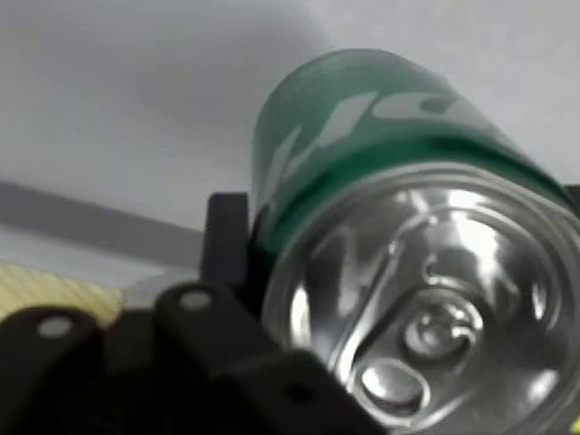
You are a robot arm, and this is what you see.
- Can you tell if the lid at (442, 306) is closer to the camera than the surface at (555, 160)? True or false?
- True.
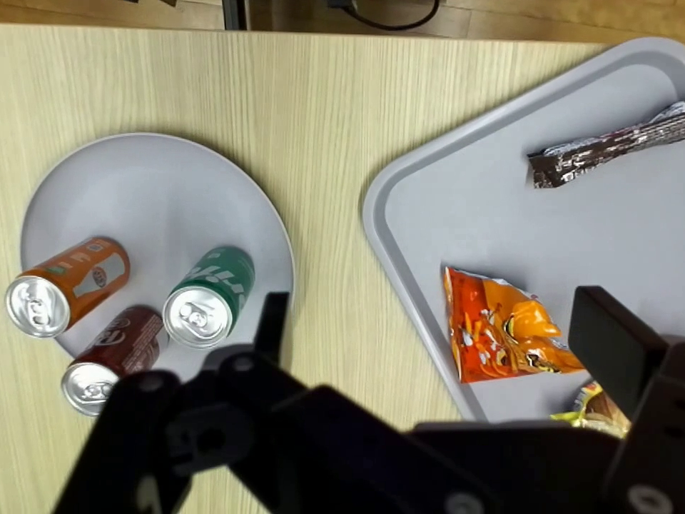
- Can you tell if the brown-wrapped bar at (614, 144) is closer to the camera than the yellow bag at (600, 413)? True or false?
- True.
